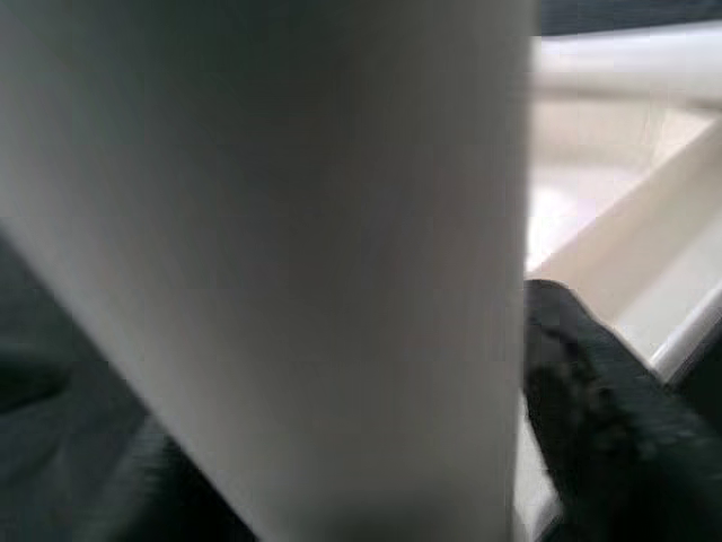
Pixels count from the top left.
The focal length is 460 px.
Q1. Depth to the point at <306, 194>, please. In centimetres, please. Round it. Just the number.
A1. 5

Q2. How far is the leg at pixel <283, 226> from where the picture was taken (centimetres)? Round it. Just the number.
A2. 5

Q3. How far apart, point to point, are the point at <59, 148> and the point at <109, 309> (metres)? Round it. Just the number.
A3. 0.02

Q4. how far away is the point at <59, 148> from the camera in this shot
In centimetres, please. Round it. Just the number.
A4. 4

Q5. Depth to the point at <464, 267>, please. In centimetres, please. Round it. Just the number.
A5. 5

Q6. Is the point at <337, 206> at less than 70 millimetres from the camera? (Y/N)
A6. Y.

